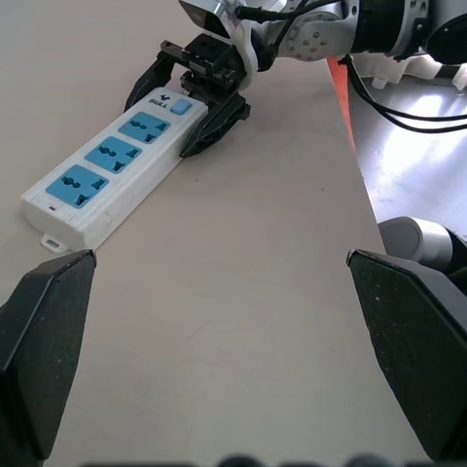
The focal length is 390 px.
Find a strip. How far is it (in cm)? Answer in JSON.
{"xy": [112, 161], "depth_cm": 29.4}
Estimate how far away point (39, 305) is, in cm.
7.0
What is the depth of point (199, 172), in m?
0.330
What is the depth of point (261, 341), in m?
0.236
